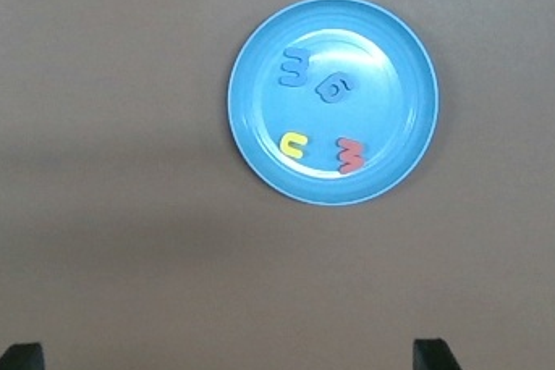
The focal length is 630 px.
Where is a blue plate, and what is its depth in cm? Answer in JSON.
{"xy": [335, 96], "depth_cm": 60.4}
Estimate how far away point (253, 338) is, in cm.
64.1
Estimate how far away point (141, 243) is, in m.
0.635
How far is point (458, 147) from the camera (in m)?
0.611
